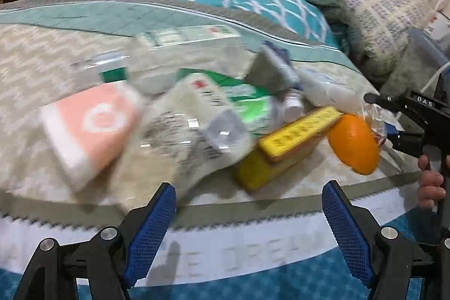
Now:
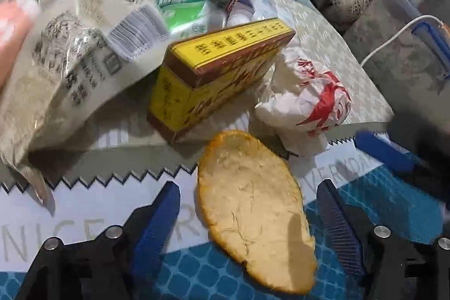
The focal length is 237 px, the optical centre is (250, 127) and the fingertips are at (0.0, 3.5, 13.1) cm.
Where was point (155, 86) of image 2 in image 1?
[241, 164]
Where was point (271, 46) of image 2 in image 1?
[325, 131]
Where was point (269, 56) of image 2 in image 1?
[322, 135]
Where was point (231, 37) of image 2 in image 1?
[296, 130]
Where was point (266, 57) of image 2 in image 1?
[320, 137]
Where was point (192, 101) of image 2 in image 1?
[269, 174]
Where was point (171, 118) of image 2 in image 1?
[253, 183]
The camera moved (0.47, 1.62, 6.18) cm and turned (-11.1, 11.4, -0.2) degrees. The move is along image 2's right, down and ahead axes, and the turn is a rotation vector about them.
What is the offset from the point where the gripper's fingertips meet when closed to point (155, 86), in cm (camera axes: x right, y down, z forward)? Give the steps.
Match in image 1: (241, 164)
Lens distortion: too large to triangulate
Depth by eye ≈ 11.3 cm
Right of the camera ≈ -4.9 cm
Down from the camera ≈ -2.1 cm
From the fingertips = (right, down, depth) − fingertips = (-4.9, -2.1, 11.3) − (0.0, 3.5, 13.1) = (-4.9, -5.6, -1.8) cm
Between the fingers? no
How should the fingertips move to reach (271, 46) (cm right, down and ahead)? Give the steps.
Match in image 1: (325, 131)
Lens distortion: too large to triangulate
Depth by eye ≈ 15.3 cm
Right of the camera ≈ 1.4 cm
Down from the camera ≈ -5.5 cm
From the fingertips = (right, down, depth) − fingertips = (1.4, -5.5, 15.3) − (0.0, 3.5, 13.1) = (1.4, -9.0, 2.2) cm
Between the fingers? no
